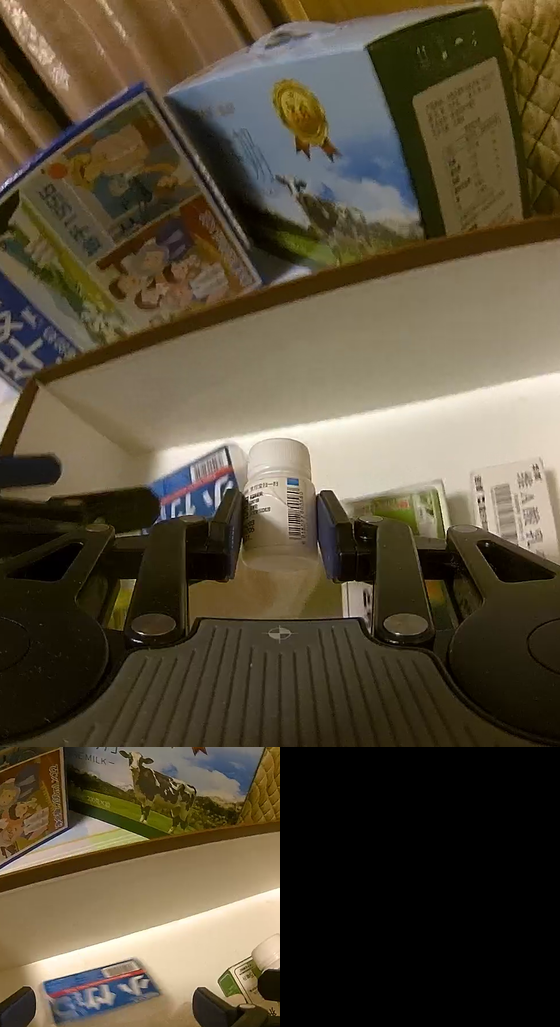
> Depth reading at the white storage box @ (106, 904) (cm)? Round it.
21
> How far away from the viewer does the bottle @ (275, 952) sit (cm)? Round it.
17
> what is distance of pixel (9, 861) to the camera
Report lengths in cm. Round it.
31
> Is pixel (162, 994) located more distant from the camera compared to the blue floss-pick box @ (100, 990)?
Yep
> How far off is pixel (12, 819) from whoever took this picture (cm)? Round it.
28
